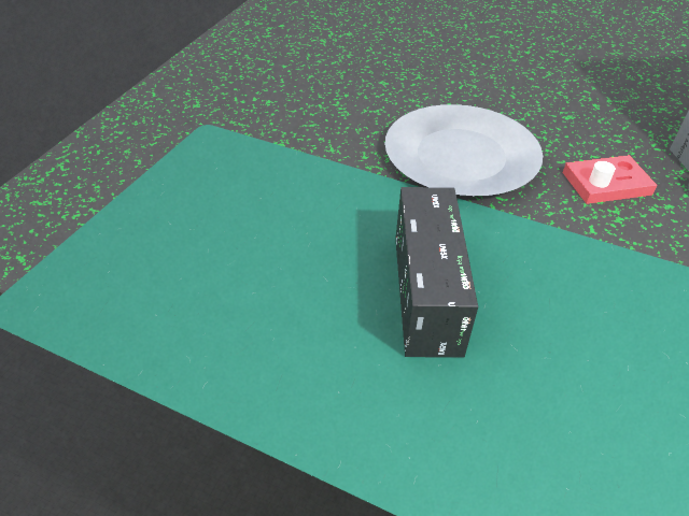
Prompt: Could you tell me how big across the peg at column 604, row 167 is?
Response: 2 cm.

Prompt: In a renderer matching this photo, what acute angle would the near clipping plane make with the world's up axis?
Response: 45 degrees.

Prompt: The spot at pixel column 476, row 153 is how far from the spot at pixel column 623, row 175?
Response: 16 cm.

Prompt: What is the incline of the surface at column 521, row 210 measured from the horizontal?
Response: 0 degrees.

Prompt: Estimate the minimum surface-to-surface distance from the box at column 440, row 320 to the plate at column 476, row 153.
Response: 6 cm.

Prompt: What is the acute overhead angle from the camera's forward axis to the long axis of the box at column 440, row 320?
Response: 1 degree.

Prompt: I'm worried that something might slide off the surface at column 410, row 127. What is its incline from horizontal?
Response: 12 degrees.

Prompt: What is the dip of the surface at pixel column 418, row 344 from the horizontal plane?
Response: 90 degrees.

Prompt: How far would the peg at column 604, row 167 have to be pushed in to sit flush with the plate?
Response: 2 cm.

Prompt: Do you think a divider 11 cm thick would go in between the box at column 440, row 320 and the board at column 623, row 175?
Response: Yep.

